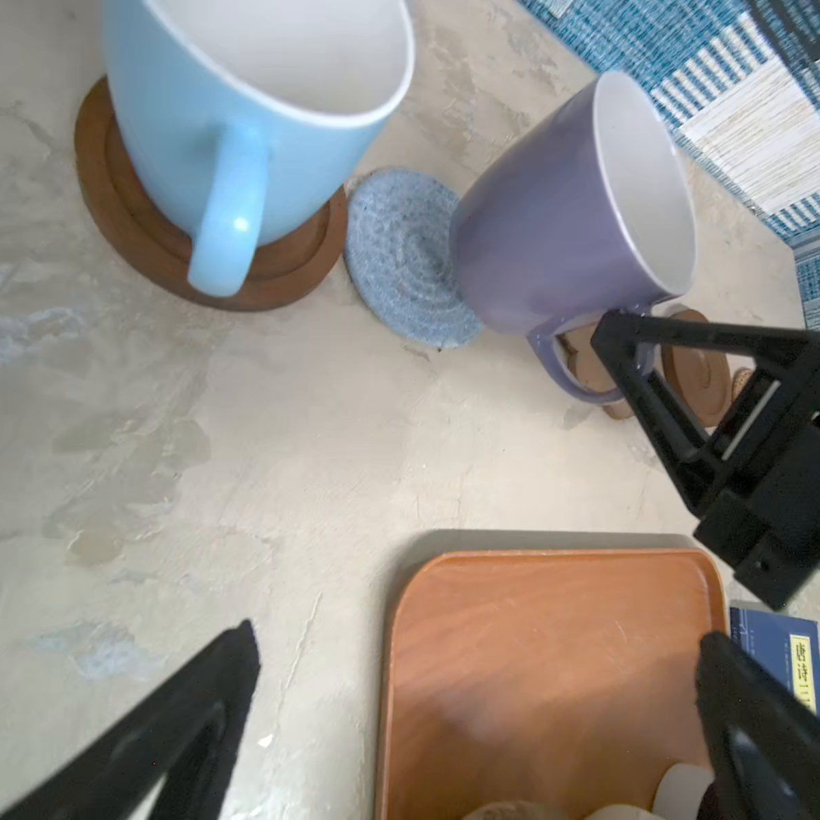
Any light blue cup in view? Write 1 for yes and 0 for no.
1
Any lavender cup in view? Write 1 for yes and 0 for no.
1
